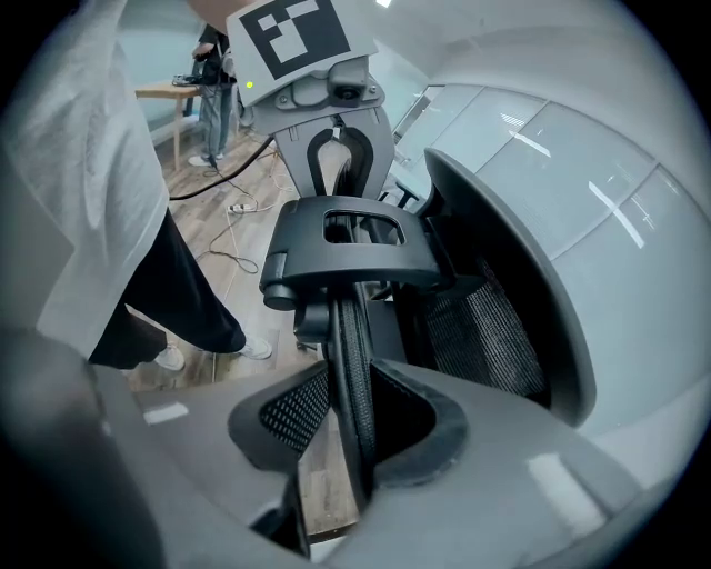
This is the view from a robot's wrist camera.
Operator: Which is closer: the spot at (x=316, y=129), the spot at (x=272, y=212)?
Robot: the spot at (x=316, y=129)
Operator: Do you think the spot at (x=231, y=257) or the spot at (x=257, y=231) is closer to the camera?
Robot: the spot at (x=231, y=257)
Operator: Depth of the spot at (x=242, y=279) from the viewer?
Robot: 970 millimetres
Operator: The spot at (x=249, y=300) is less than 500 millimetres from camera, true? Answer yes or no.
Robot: no
